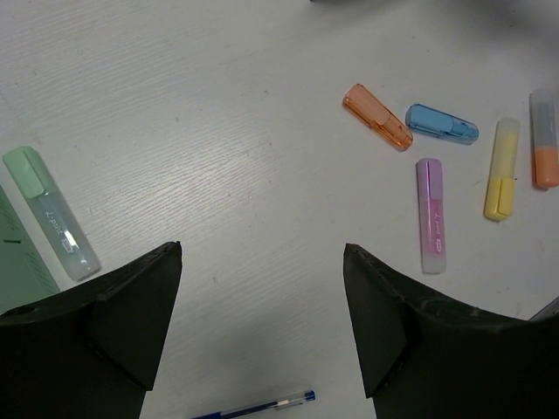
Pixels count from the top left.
1. how far to the orange highlighter at pixel [542, 106] from the fingertips
Answer in cm. Number only.
43.1
2. how far do the fingers have to go forward to get to the green highlighter at pixel [26, 166]
Answer in cm. Number only.
11.9
3. Compute the distance between the fingertips and the blue pen at pixel [292, 401]. Answer in cm. Number only.
21.8
4. Lateral shift needed to align the end effector with the green highlighter at pixel [26, 166]? Answer in cm.
left: 19.4
